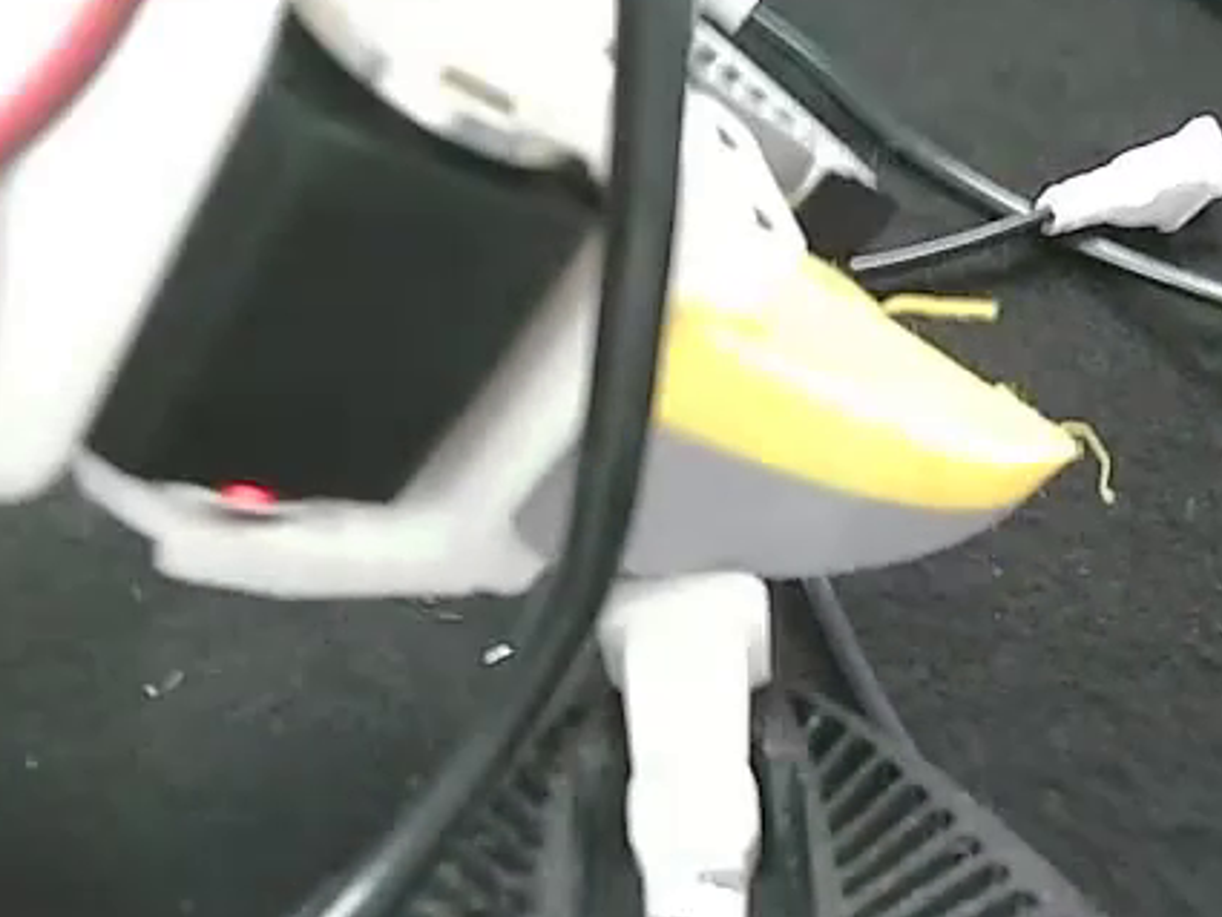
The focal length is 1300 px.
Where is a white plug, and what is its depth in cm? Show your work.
Position in the image: (1168, 179)
Endpoints: (1137, 148), (1175, 229)
Apparent size = sqrt((1175 - 1137)^2 + (229 - 148)^2) = 89 px
Physical size: about 2.0 cm
Depth = focal length * physical size / apparent size = 1300 * 2.0 / 89 = 29.2 cm
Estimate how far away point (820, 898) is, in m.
0.10
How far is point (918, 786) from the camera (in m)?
0.11
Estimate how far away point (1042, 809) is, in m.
0.22
